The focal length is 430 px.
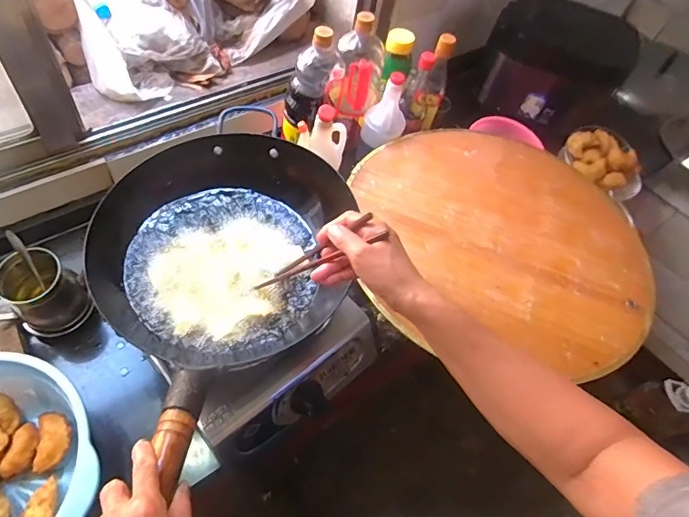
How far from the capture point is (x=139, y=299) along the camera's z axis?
1.807 ft

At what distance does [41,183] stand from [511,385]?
775 mm

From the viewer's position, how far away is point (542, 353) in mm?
681

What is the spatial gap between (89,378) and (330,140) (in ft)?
1.88

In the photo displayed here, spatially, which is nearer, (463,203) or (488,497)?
(463,203)

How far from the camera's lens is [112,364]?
0.68 meters

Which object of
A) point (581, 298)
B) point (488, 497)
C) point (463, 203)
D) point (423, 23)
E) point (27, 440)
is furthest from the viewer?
point (423, 23)

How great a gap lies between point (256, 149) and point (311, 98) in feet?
0.72

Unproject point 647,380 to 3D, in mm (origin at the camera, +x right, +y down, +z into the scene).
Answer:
(868, 353, 1346)

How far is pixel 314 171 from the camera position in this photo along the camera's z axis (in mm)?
647

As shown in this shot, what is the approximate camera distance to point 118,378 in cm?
67.0

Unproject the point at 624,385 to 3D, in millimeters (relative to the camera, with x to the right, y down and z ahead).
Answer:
(819, 376, 1368)

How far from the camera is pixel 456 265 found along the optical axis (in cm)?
74.5

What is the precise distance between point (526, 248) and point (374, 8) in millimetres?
622

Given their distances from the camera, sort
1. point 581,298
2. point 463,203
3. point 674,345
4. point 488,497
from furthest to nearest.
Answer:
point 674,345 → point 488,497 → point 463,203 → point 581,298

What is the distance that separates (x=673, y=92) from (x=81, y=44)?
157.5 centimetres

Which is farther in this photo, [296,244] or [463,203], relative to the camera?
[463,203]

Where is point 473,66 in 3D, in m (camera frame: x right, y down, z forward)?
(0.297, -0.450, 1.058)

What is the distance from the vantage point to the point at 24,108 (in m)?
0.64

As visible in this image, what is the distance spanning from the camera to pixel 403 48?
902 mm

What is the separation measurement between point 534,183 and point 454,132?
0.19 m

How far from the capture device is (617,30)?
3.119ft
